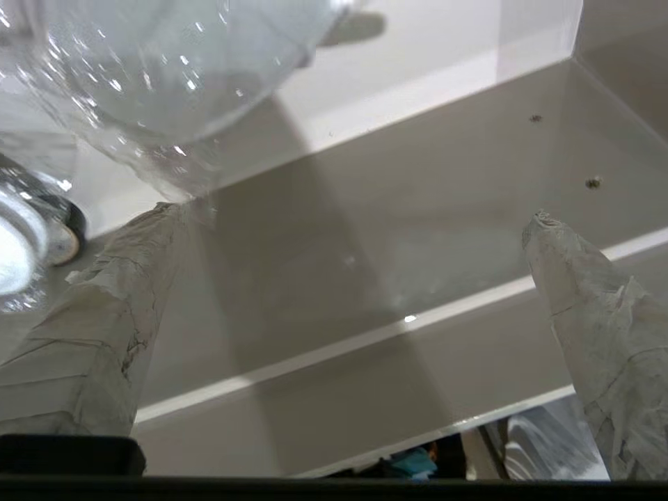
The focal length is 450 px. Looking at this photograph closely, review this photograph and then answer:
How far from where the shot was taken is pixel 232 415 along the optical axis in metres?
0.250

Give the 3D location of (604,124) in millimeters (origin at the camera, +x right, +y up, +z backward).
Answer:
(165, 77, -281)

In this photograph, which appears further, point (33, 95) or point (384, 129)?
point (384, 129)

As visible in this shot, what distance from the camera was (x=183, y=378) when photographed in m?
0.268

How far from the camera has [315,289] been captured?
0.276 metres

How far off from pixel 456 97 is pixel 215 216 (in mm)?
190

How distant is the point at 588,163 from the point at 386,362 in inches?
6.58

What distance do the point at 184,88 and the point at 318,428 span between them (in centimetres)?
20.2

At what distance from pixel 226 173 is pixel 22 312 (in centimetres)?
18.6

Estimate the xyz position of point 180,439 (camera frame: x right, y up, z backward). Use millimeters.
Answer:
(-87, -106, -250)

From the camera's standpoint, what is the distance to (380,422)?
9.07 inches

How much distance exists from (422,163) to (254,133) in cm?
11.3

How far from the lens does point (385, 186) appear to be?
0.300 m

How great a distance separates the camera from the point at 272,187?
12.75 inches

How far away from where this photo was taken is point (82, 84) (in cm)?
23.6

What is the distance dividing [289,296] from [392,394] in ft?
0.280

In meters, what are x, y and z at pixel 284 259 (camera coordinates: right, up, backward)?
(-0.033, -0.005, -0.292)

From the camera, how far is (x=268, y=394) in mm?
252

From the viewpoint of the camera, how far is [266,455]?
0.235 m
